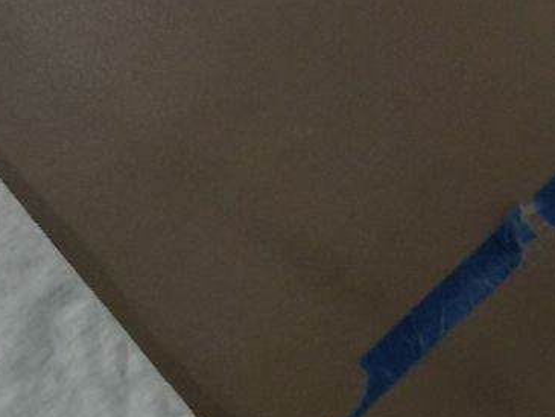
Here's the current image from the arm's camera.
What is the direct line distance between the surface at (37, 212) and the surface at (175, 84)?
5.0 cm
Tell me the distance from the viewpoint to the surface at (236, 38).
19.3 cm
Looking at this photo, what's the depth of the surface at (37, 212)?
17.8 cm
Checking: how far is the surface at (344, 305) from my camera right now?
17.6 cm
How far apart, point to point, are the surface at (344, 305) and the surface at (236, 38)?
7.7 cm
